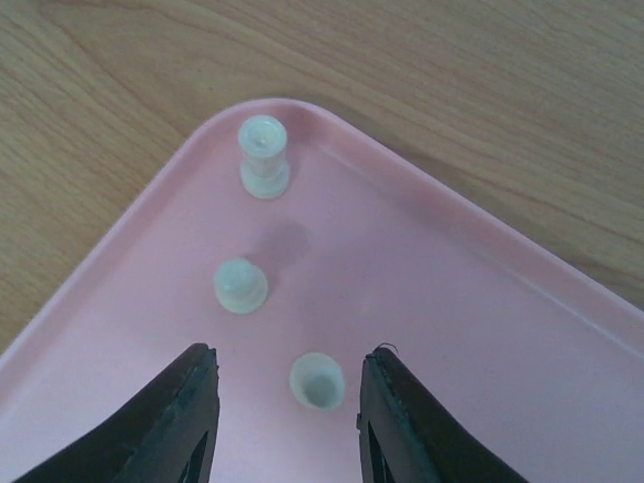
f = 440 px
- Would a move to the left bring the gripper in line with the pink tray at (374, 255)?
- No
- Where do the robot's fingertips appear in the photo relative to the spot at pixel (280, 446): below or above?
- Above.
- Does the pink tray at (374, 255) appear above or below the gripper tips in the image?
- Above.
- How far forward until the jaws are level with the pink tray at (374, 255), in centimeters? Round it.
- 5 cm forward.
